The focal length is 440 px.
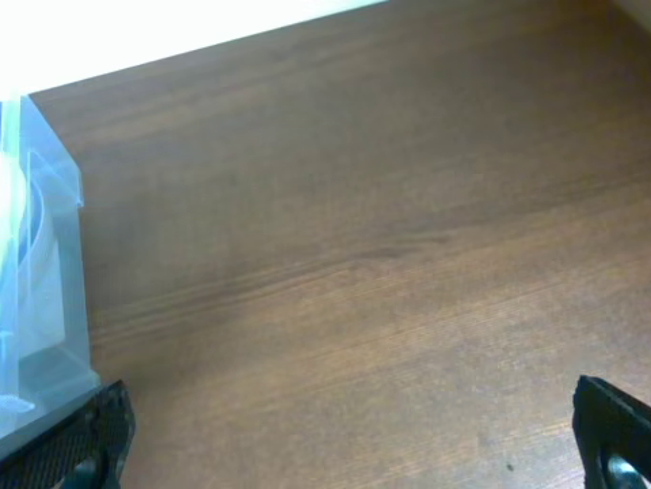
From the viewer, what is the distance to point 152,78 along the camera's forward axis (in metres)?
0.619

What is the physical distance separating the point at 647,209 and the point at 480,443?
28.9cm

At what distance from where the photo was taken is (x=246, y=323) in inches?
16.20

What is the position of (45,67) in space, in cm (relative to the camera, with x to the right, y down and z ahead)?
(-38.1, -24.1, 60.8)

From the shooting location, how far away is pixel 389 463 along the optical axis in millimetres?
338

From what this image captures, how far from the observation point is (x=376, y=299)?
0.409 metres

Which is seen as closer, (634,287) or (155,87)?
(634,287)

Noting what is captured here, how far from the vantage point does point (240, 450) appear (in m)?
0.356

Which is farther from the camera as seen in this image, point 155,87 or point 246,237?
point 155,87

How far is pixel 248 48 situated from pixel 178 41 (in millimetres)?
98

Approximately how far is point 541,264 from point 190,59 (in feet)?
1.761

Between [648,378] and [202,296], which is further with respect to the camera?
[202,296]

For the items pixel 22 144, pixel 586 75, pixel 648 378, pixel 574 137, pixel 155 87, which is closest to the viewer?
pixel 648 378

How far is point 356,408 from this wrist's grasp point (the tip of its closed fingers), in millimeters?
286

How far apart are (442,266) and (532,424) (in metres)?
0.152

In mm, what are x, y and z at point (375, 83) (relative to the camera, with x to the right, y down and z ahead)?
(64, -207, 563)

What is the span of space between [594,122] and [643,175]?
8.4 cm

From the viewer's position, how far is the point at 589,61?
54.0 centimetres

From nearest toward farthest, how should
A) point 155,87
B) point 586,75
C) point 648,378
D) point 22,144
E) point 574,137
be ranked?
point 648,378, point 22,144, point 574,137, point 586,75, point 155,87

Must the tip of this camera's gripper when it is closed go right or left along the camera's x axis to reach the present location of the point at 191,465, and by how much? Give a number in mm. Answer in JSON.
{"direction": "left", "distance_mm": 110}

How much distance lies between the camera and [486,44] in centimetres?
57.8

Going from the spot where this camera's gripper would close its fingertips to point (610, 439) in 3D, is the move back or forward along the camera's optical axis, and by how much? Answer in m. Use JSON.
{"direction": "back", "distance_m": 0.017}

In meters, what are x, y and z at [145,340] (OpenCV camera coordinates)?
(-0.167, 0.089, 0.416)

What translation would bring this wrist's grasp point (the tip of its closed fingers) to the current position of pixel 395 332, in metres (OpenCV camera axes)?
(0.059, 0.043, 0.296)

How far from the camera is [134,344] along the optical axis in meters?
0.415

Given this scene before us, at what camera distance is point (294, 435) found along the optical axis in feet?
1.170

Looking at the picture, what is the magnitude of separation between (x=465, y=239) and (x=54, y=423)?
0.402 metres
